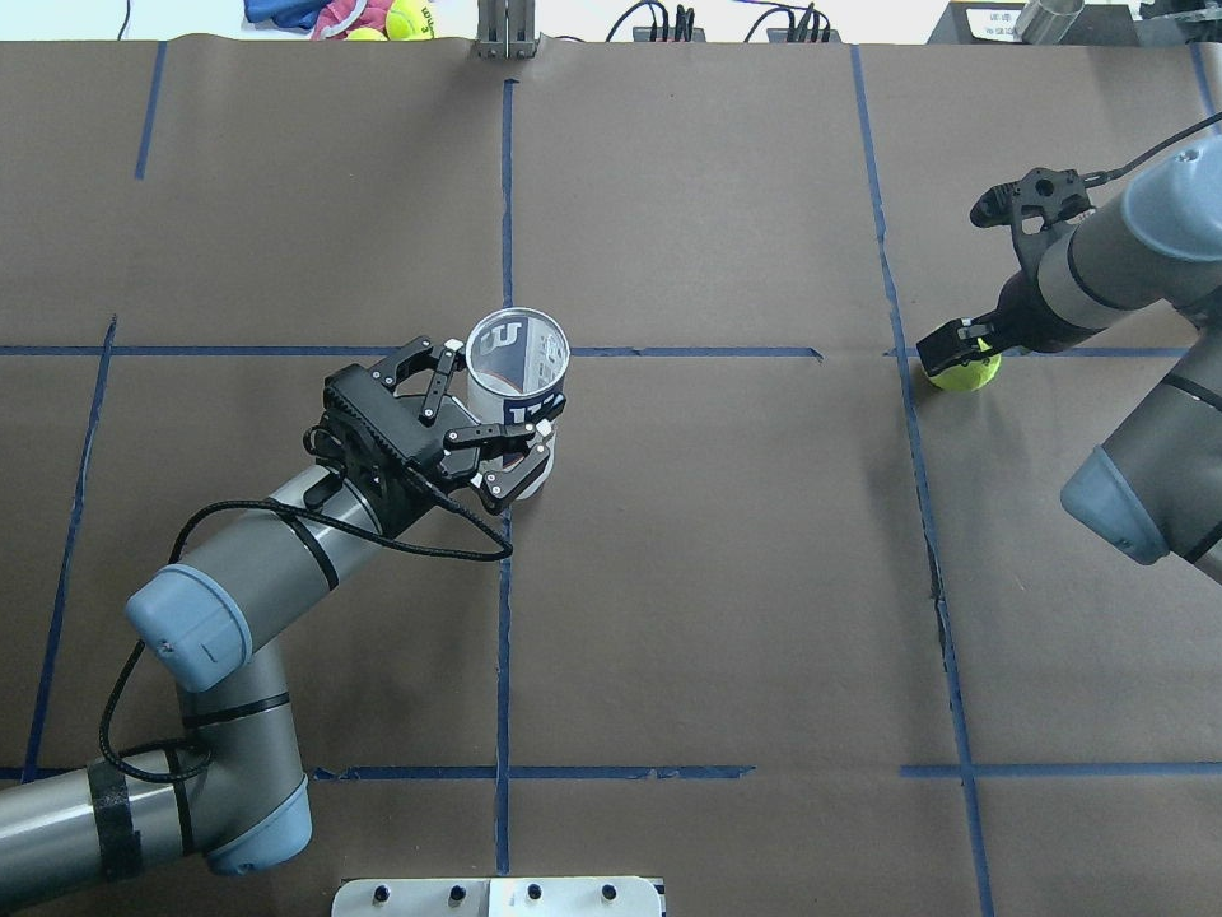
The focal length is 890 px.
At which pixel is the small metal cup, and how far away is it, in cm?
(1038, 17), 107.8 cm
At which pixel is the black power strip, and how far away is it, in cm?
(646, 23), 114.8 cm
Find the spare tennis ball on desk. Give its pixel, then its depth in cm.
(406, 19), 111.1 cm
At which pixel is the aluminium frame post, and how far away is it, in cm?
(505, 28), 99.2 cm
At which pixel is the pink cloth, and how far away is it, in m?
(331, 15), 1.168 m
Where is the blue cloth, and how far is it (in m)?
(302, 14), 1.174 m
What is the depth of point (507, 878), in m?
0.709
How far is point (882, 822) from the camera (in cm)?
74.4
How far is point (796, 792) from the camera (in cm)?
75.3
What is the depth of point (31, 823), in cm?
54.9
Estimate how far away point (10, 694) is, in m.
0.772
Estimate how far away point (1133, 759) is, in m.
0.763
